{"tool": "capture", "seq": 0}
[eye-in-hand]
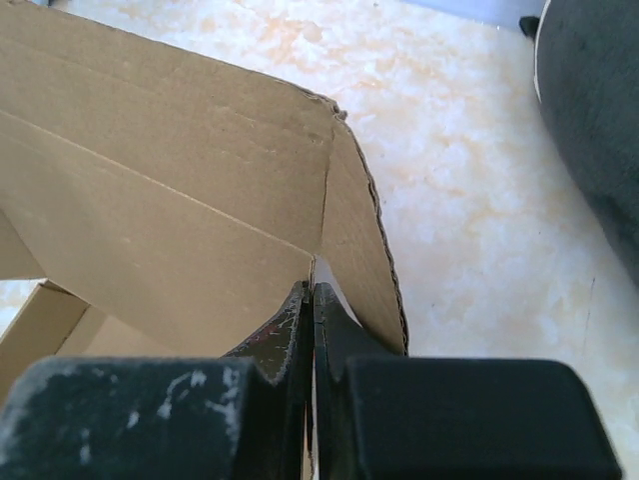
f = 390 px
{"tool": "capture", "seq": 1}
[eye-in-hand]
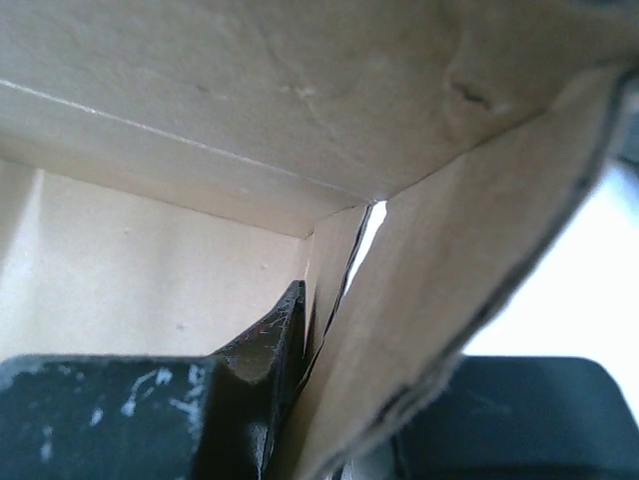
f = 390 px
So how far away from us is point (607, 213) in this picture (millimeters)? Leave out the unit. 351
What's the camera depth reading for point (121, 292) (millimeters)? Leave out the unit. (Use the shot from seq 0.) 261
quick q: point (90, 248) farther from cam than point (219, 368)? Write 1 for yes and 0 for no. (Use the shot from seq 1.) 1
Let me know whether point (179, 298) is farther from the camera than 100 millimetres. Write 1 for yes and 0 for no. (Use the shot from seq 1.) 1
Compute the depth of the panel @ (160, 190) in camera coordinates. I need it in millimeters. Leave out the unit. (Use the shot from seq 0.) 170
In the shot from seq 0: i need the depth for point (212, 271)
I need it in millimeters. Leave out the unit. 188
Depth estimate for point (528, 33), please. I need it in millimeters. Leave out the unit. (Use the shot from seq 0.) 415
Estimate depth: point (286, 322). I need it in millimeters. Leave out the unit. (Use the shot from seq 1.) 102
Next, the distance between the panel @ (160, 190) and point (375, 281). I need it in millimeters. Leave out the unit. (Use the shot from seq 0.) 107
